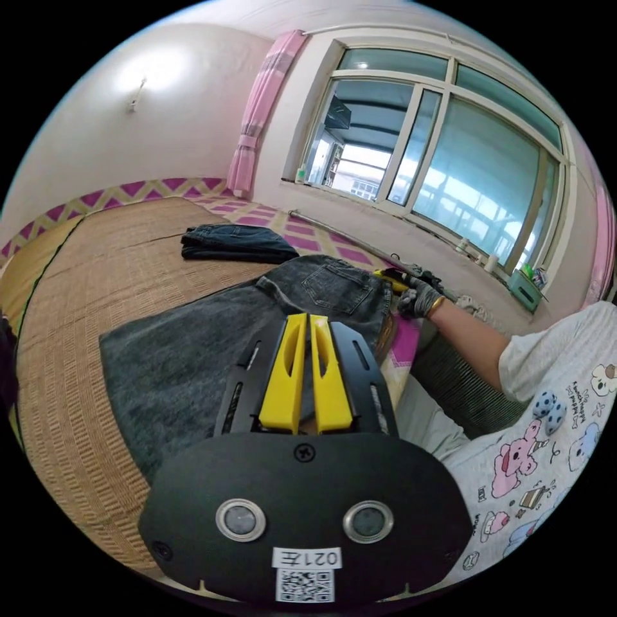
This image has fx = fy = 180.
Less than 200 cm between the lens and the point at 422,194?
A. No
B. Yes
B. Yes

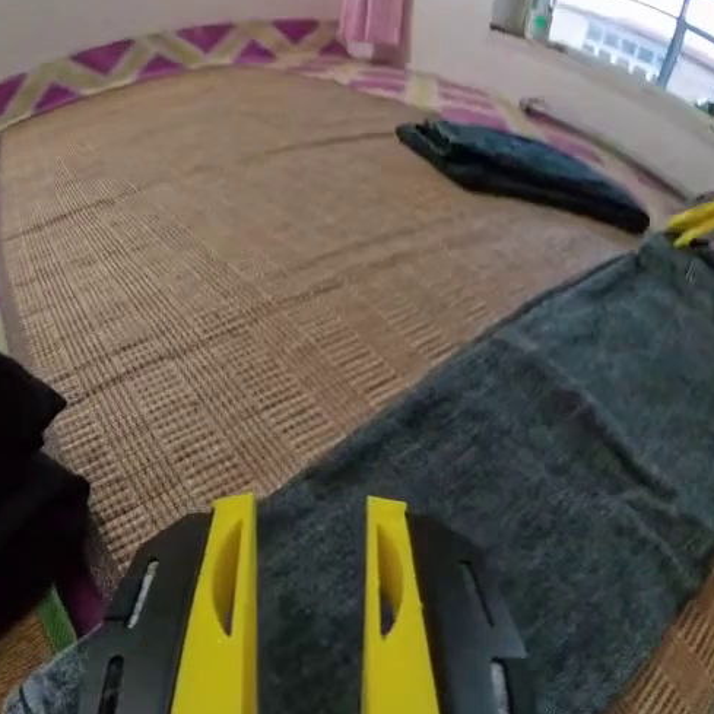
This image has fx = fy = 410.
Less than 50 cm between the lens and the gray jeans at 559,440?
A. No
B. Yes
B. Yes

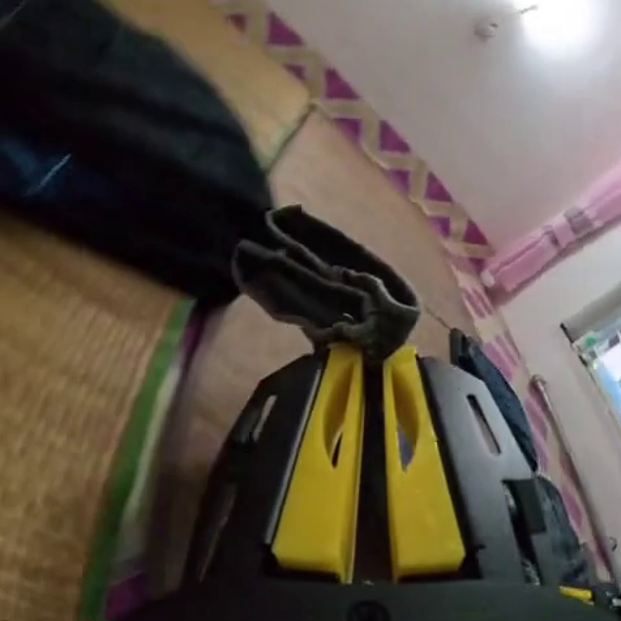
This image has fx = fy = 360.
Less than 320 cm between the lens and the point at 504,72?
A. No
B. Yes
B. Yes

